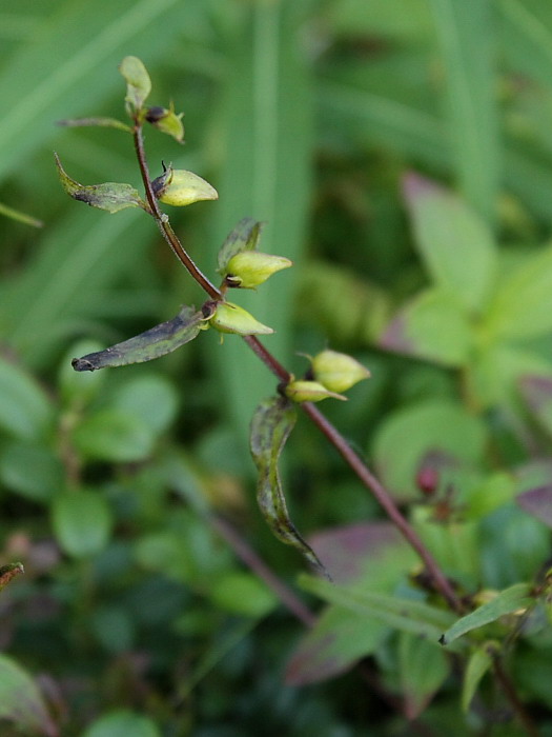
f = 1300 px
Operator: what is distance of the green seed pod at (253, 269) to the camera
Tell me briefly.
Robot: The depth is 17.6 cm.
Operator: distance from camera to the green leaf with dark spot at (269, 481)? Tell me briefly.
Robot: I'd say 17.8 cm.
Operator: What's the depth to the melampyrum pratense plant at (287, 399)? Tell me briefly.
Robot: 18.8 cm from the camera.
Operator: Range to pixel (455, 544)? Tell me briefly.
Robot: Close to 23.7 cm.
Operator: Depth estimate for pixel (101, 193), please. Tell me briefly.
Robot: That's 16.7 cm.
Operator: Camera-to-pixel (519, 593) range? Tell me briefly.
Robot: Pixel (519, 593) sits about 19.2 cm away.
